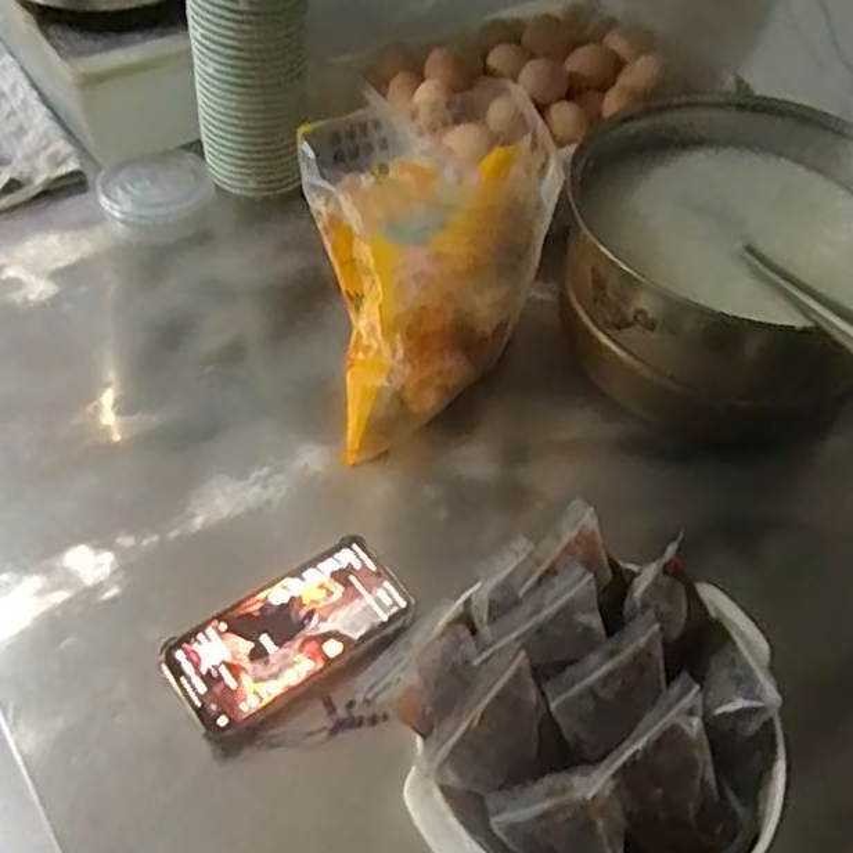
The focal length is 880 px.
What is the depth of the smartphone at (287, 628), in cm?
58.6
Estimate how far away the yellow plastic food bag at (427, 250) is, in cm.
69.2
